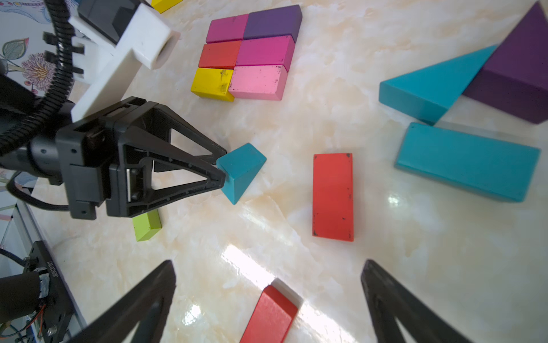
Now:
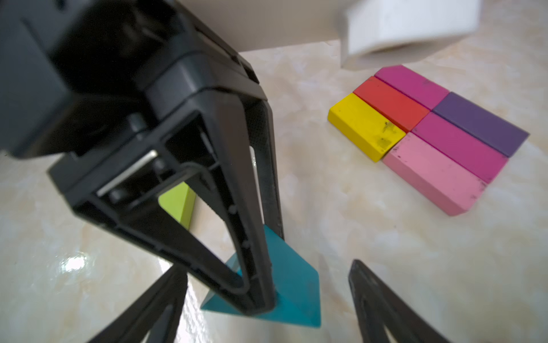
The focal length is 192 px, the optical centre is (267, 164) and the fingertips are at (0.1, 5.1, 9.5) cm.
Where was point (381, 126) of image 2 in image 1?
[219, 77]
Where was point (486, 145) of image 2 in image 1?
[276, 36]
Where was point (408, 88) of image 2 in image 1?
[225, 34]
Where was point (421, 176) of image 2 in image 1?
[248, 91]
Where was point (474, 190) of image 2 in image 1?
[276, 76]
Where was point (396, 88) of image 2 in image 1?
[219, 41]
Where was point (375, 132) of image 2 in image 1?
[217, 84]
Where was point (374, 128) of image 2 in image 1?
[216, 82]
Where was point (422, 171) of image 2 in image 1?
[248, 87]
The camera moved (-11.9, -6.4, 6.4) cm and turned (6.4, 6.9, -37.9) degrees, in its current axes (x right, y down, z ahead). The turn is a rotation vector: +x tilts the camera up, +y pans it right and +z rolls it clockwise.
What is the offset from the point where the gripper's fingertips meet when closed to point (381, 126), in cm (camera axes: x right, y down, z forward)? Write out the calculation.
Match in image 1: (219, 77)
Lens distortion: small
Corrected for the turn = (219, 77) rotated by (-6.4, -6.9, 37.9) degrees = (254, 81)
Parallax in x = 254 - 381 = -127 px
Pixels from centre = 254 - 267 = -13 px
Depth = (focal length × move right - pixels from centre × move ahead) / parallax = (192 × (-11.9) - (-13) × 6.4) / (-127) = (-2284.8 - (-83.2)) / (-127) = -2201.6 / (-127) = 17.3 cm
Right of the camera ≈ 10.3 cm
Down from the camera ≈ -3.2 cm
Offset = (right, down, depth) - fingertips = (10.3, -3.2, 17.3) - (0.1, 5.1, 9.5) = (10.2, -8.3, 7.8) cm
Between the fingers? no
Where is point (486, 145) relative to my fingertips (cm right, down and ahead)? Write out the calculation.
Match in image 1: (276, 36)
Lens distortion: small
Corrected for the turn = (276, 36) rotated by (-6.4, -6.9, 37.9) degrees = (319, 88)
Parallax in x = 319 - 486 = -167 px
Pixels from centre = 319 - 267 = 52 px
Depth = (focal length × move right - pixels from centre × move ahead) / parallax = (192 × (-11.9) - 52 × 6.4) / (-167) = (-2284.8 - 332.8) / (-167) = -2617.6 / (-167) = 15.7 cm
Right of the camera ≈ 18.0 cm
Down from the camera ≈ -1.4 cm
Offset = (right, down, depth) - fingertips = (18.0, -1.4, 15.7) - (0.1, 5.1, 9.5) = (17.9, -6.5, 6.2) cm
Between the fingers? no
